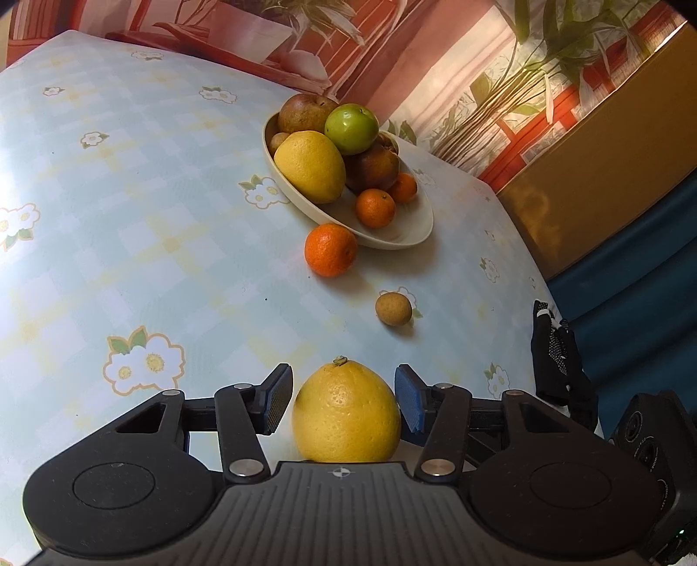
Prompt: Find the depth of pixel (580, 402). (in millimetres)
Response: 337 mm, roughly.

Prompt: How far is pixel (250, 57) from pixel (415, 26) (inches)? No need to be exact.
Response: Best guess: 11 in.

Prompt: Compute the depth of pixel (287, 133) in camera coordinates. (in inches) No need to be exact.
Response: That's 11 in.

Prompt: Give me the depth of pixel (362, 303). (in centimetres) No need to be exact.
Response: Estimated at 25 cm.

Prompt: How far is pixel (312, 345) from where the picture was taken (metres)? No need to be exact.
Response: I'd say 0.21 m.

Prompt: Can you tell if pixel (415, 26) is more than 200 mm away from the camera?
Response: Yes.

